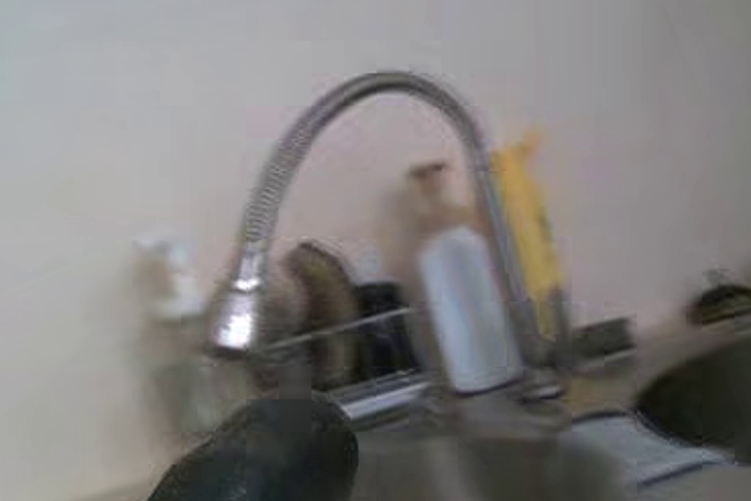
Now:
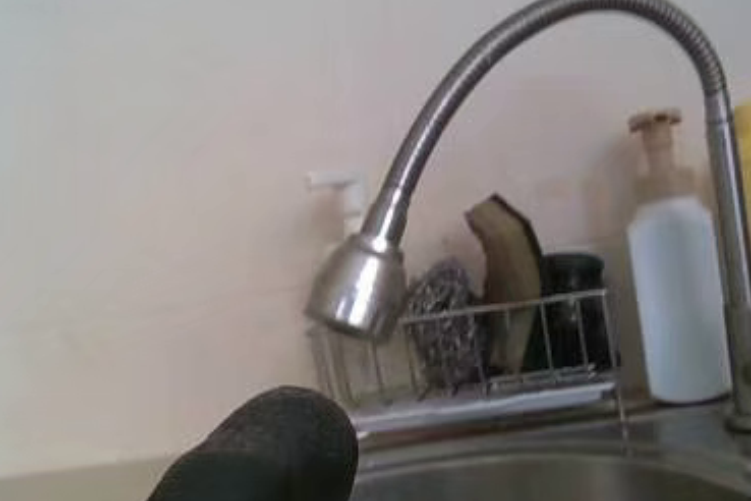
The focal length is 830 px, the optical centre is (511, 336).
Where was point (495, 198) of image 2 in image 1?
[305, 245]
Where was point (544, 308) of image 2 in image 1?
[359, 329]
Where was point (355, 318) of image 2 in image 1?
[241, 348]
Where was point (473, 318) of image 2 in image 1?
[302, 345]
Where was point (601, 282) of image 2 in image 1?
[403, 302]
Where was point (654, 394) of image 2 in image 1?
[456, 387]
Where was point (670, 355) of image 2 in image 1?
[466, 354]
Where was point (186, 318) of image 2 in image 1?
[12, 386]
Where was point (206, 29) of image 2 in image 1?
[4, 115]
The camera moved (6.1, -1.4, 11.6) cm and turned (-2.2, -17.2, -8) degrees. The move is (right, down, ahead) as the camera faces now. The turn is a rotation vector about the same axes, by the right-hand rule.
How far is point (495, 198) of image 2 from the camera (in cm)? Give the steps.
In image 1: (305, 245)
Lens distortion: small
Corrected for the turn = (305, 245) rotated by (2.2, 17.2, 8) degrees = (574, 205)
Disparity in x = 574 − 495 = 79 px
Pixels from centre = 574 − 511 = 63 px
Depth = (focal length × move right − pixels from centre × move ahead) / disparity = (830 × 6.1 − 63 × 11.6) / 79 = (5063 − 730.8) / 79 = 4332.2 / 79 = 54.8 cm
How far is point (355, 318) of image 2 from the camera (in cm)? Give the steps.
In image 1: (241, 348)
Lens distortion: small
Corrected for the turn = (241, 348) rotated by (2.2, 17.2, 8) degrees = (501, 297)
Disparity in x = 501 − 355 = 146 px
Pixels from centre = 501 − 511 = -10 px
Depth = (focal length × move right − pixels from centre × move ahead) / disparity = (830 × 6.1 − (-10) × 11.6) / 146 = (5063 − (-116)) / 146 = 5179 / 146 = 35.5 cm
